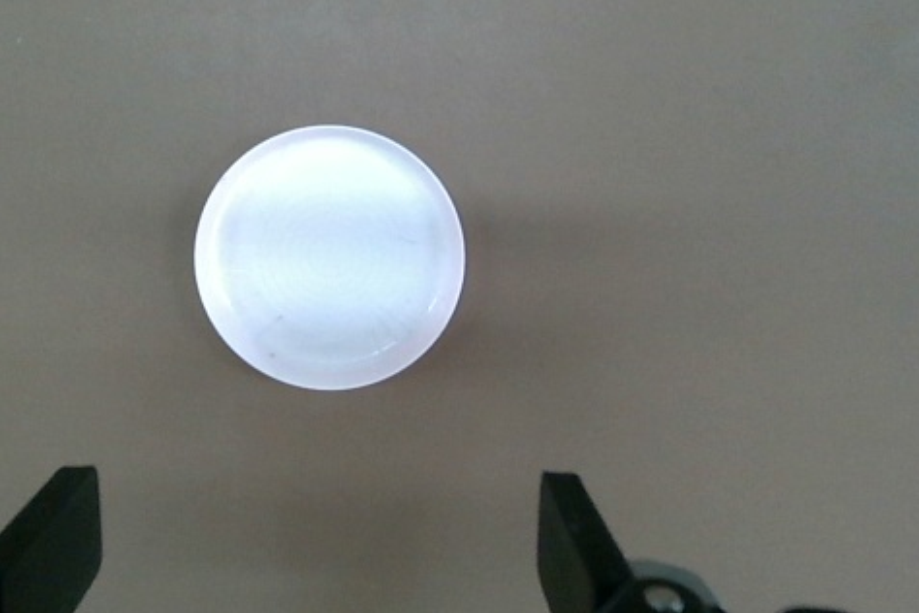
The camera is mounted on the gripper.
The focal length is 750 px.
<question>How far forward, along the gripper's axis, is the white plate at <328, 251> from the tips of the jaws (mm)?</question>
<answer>365 millimeters</answer>
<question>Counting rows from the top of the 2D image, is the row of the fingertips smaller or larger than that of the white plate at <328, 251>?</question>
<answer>larger</answer>
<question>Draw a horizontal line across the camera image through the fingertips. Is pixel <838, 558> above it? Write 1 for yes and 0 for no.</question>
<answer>0</answer>
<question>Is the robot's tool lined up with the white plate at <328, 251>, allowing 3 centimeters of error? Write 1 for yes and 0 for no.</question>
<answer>1</answer>
